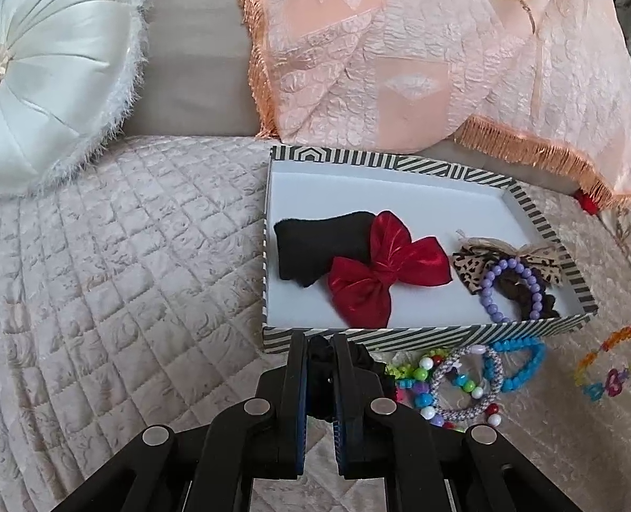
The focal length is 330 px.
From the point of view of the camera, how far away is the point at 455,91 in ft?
1.212

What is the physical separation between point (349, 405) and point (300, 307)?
16.8 cm

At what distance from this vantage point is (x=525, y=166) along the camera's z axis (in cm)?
46.2

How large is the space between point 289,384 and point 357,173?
0.319 m

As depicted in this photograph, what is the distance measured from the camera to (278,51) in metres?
0.342

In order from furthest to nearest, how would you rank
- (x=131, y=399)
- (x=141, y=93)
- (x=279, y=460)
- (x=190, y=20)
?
(x=141, y=93) → (x=190, y=20) → (x=131, y=399) → (x=279, y=460)

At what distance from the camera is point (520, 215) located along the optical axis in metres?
0.368

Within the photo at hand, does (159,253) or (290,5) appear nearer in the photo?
(159,253)

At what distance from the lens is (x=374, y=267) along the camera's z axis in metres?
0.252

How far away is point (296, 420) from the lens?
0.236 feet

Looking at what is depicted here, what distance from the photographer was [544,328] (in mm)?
230

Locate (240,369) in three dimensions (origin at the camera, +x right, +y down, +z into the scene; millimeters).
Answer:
(-50, 75, 204)

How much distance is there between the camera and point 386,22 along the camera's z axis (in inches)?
13.63

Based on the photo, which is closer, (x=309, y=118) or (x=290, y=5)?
(x=290, y=5)

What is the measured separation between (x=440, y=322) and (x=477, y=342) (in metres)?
0.036

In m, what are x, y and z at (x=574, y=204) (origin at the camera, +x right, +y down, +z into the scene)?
(0.505, -0.106, 0.484)

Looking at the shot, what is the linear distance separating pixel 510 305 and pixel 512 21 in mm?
404

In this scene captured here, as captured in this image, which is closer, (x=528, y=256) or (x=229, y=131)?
(x=528, y=256)

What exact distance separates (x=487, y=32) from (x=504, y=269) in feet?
1.106

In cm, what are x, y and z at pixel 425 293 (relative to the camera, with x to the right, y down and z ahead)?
(9.4, 3.1, 26.8)

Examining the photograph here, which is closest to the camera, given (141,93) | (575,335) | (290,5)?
(575,335)

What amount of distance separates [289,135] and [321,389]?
392mm

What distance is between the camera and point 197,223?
0.984ft
